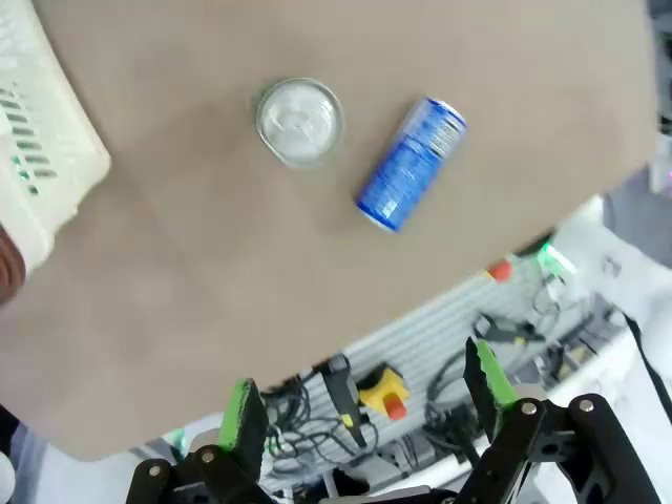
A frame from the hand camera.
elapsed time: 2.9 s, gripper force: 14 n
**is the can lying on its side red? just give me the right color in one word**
blue

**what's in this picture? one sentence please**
a robot gripper with green-tipped fingers is over a brown table that has two cans and part of a white plastic basket on it, with cables and equipment beyond the edge.

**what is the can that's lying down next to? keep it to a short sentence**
it's next to a round can whose silver end is facing the camera.

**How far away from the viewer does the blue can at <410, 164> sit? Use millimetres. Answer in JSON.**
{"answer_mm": 347}

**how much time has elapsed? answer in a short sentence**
2.9 s have elapsed.

